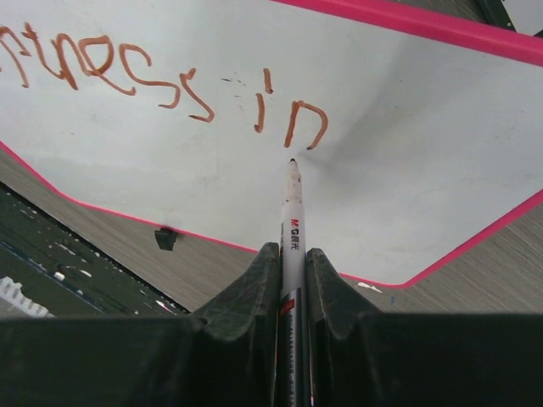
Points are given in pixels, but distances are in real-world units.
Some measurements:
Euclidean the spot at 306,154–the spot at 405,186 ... 5.3 cm
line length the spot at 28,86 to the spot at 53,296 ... 32.4 cm
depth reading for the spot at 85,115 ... 21.5 cm
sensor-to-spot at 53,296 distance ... 44.8 cm
